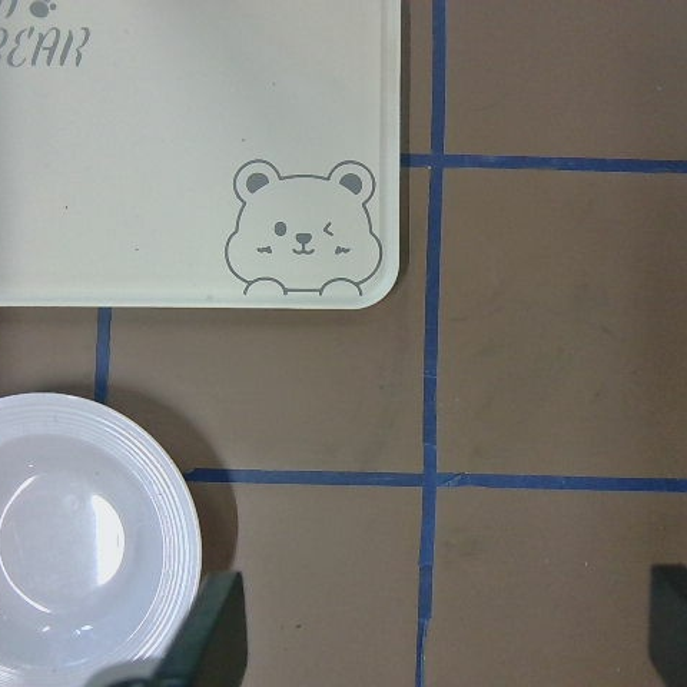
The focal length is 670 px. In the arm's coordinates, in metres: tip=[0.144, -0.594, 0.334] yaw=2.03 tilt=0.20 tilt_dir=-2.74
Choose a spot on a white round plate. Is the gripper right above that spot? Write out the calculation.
White round plate: pixel (67, 530)
Where the gripper would land: (407, 461)
Offset right in the picture ≈ -0.251 m
Offset up in the picture ≈ -0.044 m
Picture right, in the arm's axes = (cos(yaw), sin(yaw)) = (cos(2.03), sin(2.03)) = (-0.443, 0.896)
Picture up, in the arm's axes = (-sin(yaw), cos(yaw)) = (-0.896, -0.443)
Move = offset right * picture right + offset up * picture up = -0.251 * (-0.443, 0.896) + (-0.044) * (-0.896, -0.443) = (0.151, -0.205) m
Target = tip + move = (0.144, -0.594) + (0.151, -0.205) = (0.295, -0.799) m
Distance to move = sqrt(0.151^2 + (-0.205)^2) = 0.255 m
Lined up (within 0.02 m)? 0.255 >= 0.02, so no
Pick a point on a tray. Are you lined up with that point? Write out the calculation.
Tray: pixel (140, 150)
Where the gripper would land: (407, 461)
Offset right in the picture ≈ -0.194 m
Offset up in the picture ≈ 0.237 m
Picture right, in the arm's axes = (cos(yaw), sin(yaw)) = (cos(2.03), sin(2.03)) = (-0.443, 0.896)
Picture up, in the arm's axes = (-sin(yaw), cos(yaw)) = (-0.896, -0.443)
Move = offset right * picture right + offset up * picture up = -0.194 * (-0.443, 0.896) + 0.237 * (-0.896, -0.443) = (-0.126, -0.279) m
Target = tip + move = (0.144, -0.594) + (-0.126, -0.279) = (0.018, -0.873) m
Distance to move = sqrt((-0.126)^2 + (-0.279)^2) = 0.306 m
Lined up (within 0.02 m)? 0.306 >= 0.02, so no
